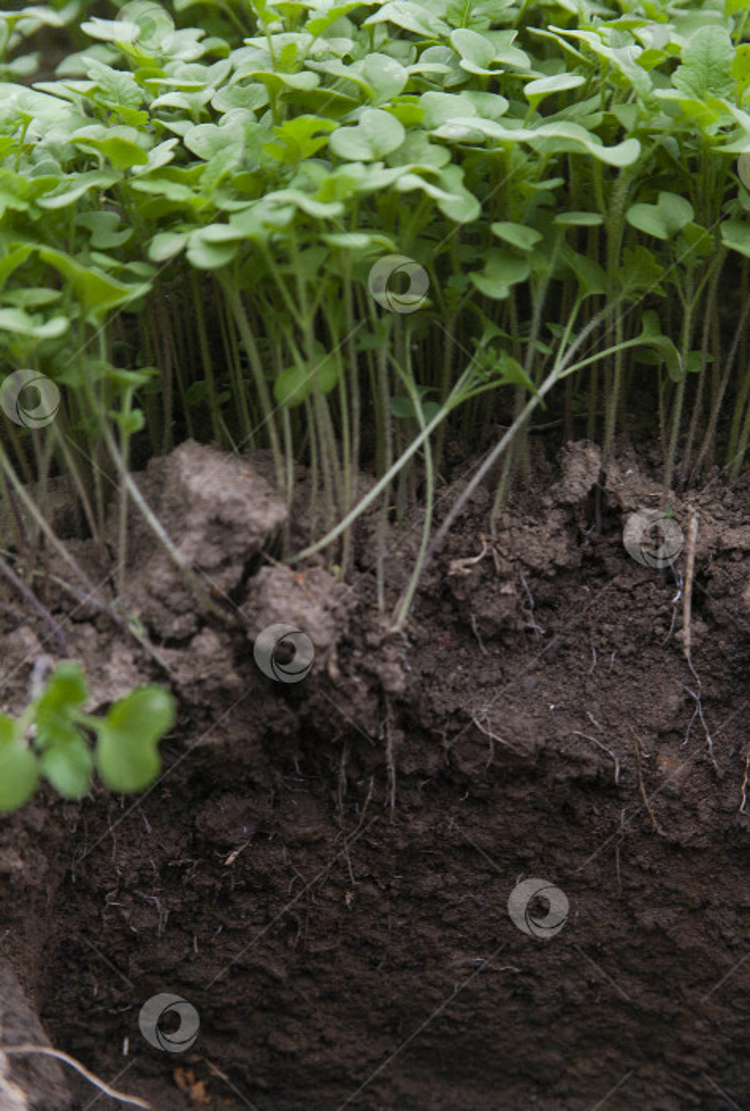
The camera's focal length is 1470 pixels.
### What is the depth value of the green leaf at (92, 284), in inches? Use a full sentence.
The green leaf at (92, 284) appears at a camera distance of 10.2 in.

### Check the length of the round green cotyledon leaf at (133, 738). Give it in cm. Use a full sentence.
Measured along its longest side, the round green cotyledon leaf at (133, 738) is about 1.7 cm.

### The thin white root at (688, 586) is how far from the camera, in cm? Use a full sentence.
In this image, the depth of the thin white root at (688, 586) is roughly 31.6 cm.

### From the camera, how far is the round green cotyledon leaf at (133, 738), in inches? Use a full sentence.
From the viewpoint of this photo, the round green cotyledon leaf at (133, 738) is 9.2 in away.

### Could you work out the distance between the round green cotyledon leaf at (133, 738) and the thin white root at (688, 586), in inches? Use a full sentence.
The actual distance between the round green cotyledon leaf at (133, 738) and the thin white root at (688, 586) is close to 5.3 in.

